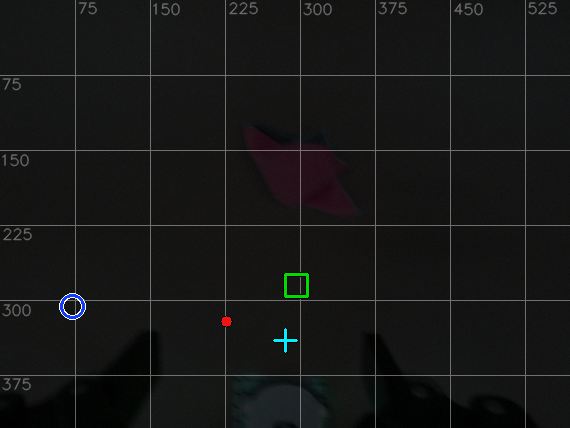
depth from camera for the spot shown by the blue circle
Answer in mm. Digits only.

654

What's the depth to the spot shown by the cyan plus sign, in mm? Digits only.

682

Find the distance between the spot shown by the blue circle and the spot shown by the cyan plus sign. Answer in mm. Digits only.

415

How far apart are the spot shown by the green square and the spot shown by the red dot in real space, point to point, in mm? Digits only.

157

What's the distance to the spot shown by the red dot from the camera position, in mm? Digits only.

666

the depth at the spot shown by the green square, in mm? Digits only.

640

